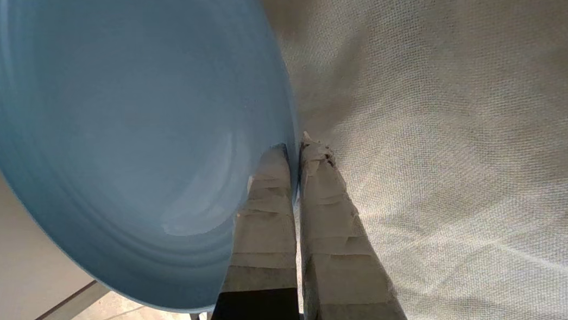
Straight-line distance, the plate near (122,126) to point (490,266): 19.0 centimetres.
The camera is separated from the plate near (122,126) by 19.2 centimetres.
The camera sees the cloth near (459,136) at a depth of 13.0 centimetres.
